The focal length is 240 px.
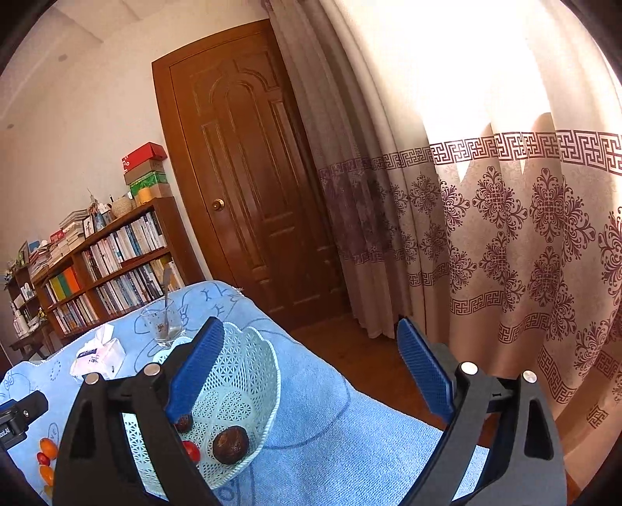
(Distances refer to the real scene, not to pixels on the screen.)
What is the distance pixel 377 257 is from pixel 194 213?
1045mm

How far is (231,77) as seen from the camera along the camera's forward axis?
43.31 inches

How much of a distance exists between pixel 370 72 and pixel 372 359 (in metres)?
1.199

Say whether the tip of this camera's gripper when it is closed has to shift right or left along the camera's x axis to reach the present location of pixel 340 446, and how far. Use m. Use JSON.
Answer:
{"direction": "right", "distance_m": 0.023}

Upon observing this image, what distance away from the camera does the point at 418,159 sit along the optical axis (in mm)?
613

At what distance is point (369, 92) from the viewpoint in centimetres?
59.2

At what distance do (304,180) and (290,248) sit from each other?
41.0cm

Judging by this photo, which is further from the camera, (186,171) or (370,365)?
(186,171)

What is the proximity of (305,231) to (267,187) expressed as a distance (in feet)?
1.124

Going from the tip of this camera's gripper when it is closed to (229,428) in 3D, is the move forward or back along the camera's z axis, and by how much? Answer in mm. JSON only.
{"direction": "forward", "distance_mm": 37}

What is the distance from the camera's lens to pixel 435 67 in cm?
37.9

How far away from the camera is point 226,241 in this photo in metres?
1.366

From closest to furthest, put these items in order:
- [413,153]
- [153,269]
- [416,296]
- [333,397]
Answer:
1. [333,397]
2. [413,153]
3. [416,296]
4. [153,269]

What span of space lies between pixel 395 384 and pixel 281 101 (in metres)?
1.585

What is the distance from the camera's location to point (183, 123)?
1131 mm

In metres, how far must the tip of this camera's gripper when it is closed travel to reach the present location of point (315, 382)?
0.112

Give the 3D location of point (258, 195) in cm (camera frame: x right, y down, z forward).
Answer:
(-28.8, -34.4, 132.4)

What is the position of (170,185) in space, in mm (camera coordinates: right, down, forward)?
(-825, -418, 1222)

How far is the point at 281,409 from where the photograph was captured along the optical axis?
189 millimetres

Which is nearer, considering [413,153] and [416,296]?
[413,153]

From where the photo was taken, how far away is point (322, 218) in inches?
55.45

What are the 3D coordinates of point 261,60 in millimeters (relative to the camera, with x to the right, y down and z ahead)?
(-293, -1197, 1095)

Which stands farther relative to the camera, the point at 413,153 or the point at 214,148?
the point at 214,148

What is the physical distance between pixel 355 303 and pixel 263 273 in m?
0.579

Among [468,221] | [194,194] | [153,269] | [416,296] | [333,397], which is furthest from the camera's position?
[194,194]

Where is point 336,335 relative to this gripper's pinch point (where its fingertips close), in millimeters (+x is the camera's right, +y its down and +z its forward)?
(160, 434, 1215)

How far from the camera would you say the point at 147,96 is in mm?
1025
